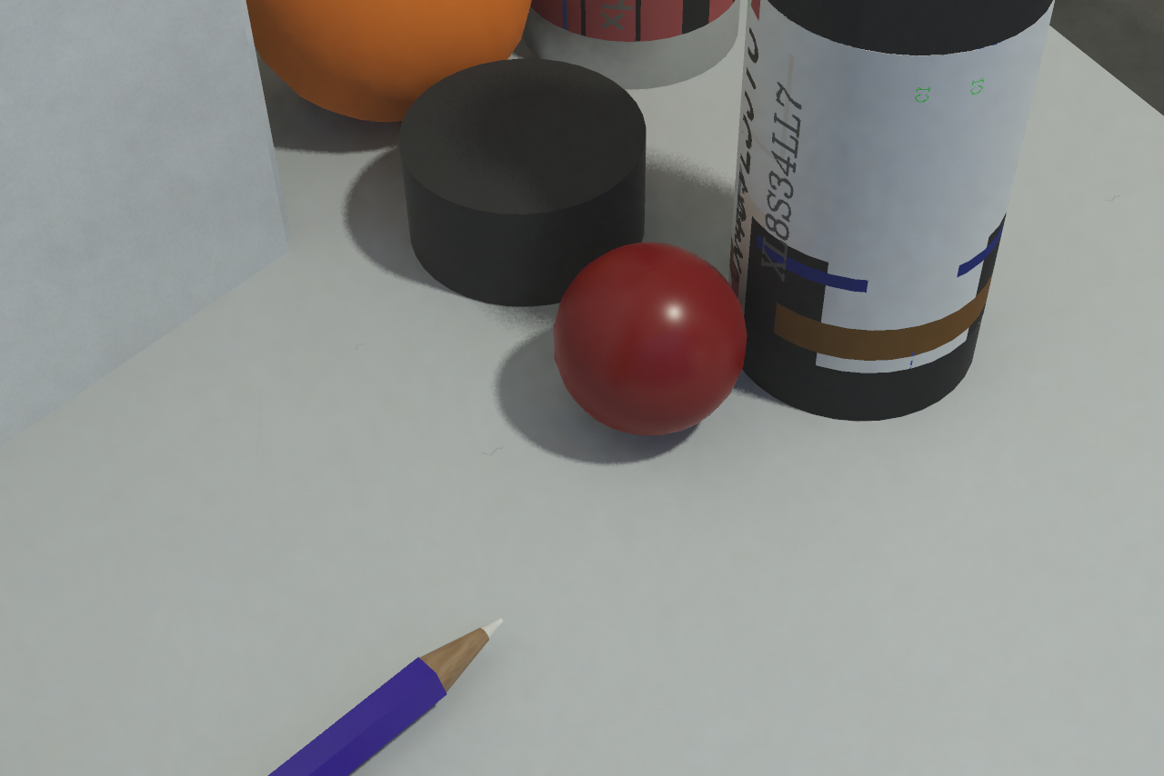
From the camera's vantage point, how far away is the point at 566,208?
0.360 m

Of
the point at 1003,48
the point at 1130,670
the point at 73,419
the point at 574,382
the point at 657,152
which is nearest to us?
the point at 1003,48

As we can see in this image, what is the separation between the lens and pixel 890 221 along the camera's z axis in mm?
312

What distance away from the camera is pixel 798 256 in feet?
1.072

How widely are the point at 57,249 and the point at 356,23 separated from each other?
8.9cm

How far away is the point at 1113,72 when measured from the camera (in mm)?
1528

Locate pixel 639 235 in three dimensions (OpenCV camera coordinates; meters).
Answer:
(0.013, -0.035, 0.388)

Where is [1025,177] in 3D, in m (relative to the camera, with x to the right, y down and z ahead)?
(0.108, -0.051, 0.407)

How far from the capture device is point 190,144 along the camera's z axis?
0.351 metres

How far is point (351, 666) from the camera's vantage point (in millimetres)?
314

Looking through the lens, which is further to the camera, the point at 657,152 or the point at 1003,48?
the point at 657,152

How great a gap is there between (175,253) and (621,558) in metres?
0.120

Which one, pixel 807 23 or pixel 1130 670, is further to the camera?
pixel 1130 670

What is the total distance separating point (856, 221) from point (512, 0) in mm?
123

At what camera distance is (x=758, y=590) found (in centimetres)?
32.5

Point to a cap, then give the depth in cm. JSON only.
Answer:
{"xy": [522, 177], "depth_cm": 36.6}

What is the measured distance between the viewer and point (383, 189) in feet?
1.338

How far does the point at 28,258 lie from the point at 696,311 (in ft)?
0.437
